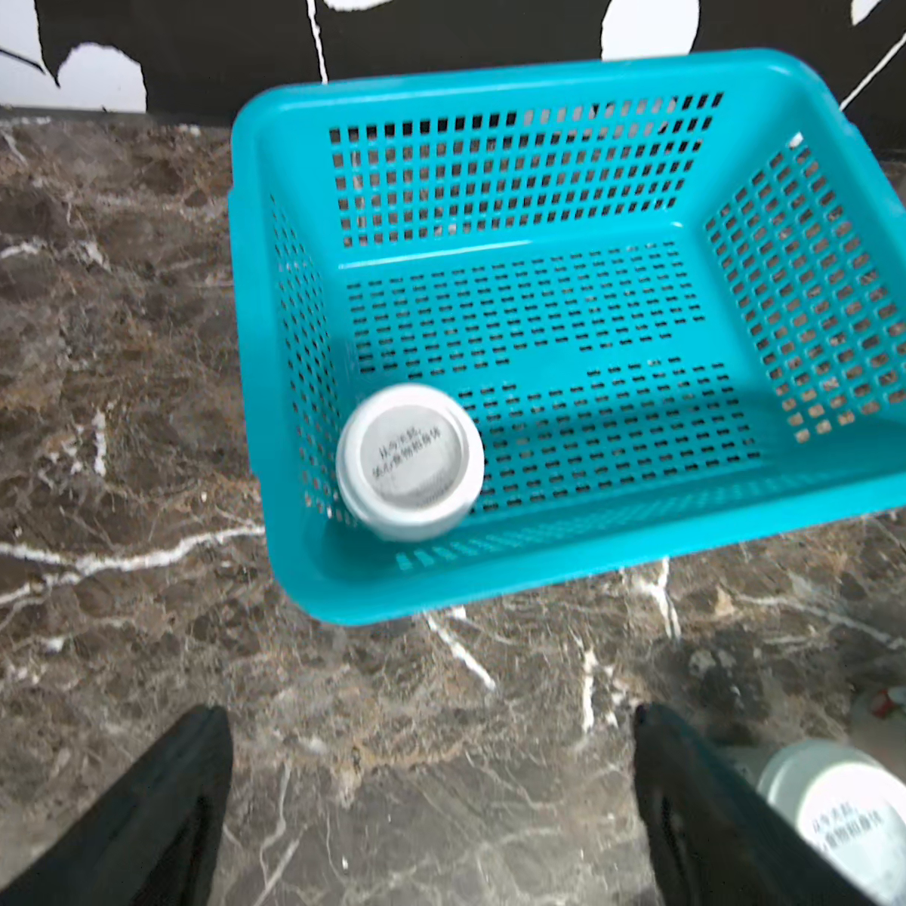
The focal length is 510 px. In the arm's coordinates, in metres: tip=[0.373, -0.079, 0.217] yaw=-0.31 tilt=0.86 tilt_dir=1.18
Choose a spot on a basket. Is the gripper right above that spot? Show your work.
Basket: at (645, 73)
Spot straight below the gripper: (401, 685)
Gap right in the image ≈ 0.135 m
Gap up in the image ≈ 0.307 m
Image right, in the arm's axes = (cos(yaw), sin(yaw)) = (cos(-0.31), sin(-0.31)) = (0.952, -0.305)
Image up, in the arm's axes = (-sin(yaw), cos(yaw)) = (0.305, 0.952)
Move = gap right × image right + gap up × image up = 0.135 × (0.952, -0.305) + 0.307 × (0.305, 0.952) = (0.222, 0.251) m
Goal = tip + move = (0.373, -0.079) + (0.222, 0.251) = (0.595, 0.172) m
Distance to move = √(0.222² + 0.251²) = 0.335 m
Lined up (within 0.02 m)? 0.335 ≥ 0.02, so no
